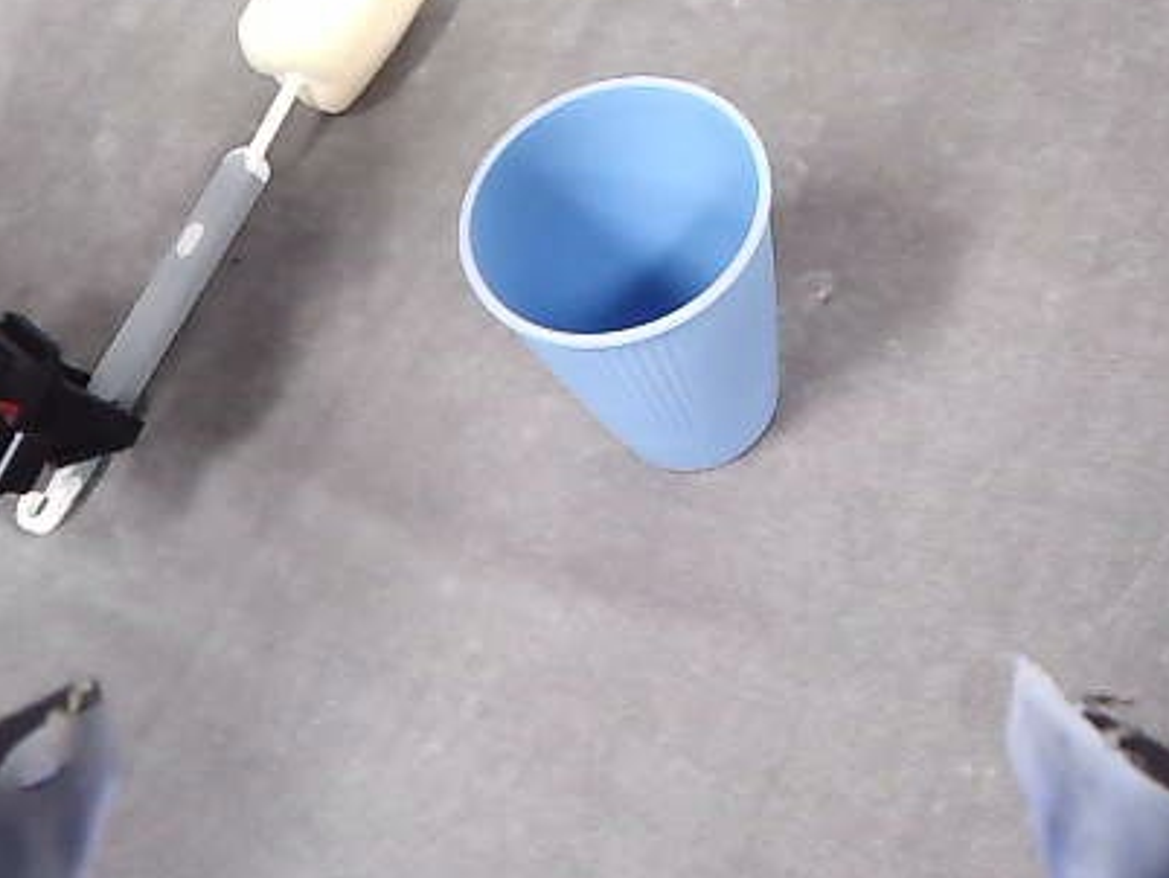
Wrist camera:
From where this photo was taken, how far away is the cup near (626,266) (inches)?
16.2 inches
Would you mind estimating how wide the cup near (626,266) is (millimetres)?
79 millimetres
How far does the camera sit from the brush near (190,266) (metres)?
0.504 metres
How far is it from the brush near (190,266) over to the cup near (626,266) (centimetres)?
18.9 centimetres
